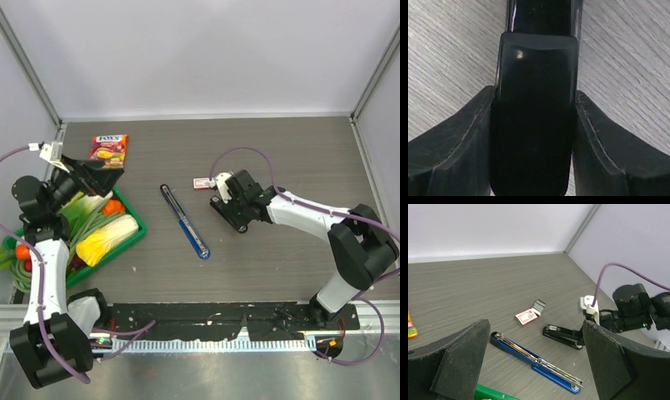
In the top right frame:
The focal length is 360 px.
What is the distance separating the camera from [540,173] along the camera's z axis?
0.125m

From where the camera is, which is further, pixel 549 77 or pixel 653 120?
pixel 653 120

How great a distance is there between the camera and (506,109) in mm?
119

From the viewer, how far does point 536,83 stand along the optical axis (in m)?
0.118

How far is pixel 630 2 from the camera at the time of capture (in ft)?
0.551

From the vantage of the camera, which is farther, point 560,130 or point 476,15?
point 476,15

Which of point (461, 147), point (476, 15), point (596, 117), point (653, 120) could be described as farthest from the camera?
point (653, 120)

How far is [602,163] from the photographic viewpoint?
0.078m

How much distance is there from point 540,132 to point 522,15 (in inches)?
1.57

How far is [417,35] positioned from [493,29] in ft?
0.119

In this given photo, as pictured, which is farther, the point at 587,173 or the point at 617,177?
the point at 587,173

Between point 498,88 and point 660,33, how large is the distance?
0.324 ft

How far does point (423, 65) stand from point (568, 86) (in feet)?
0.286

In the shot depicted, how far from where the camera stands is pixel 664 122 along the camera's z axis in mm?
201

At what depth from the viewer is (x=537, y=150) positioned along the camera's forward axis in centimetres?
12.3

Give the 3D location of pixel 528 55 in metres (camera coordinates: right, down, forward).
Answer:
(-0.003, -0.014, 0.116)

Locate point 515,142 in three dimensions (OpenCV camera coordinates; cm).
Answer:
(-0.8, 1.5, 12.2)

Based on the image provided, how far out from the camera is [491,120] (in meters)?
0.123

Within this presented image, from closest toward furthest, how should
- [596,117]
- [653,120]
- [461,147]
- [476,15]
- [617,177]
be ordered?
[617,177], [461,147], [596,117], [476,15], [653,120]

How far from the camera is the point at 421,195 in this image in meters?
0.057

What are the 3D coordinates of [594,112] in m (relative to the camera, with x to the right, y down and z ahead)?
(0.018, 0.005, 0.114)

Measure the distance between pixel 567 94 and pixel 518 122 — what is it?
0.019 metres

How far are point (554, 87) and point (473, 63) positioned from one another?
0.229ft
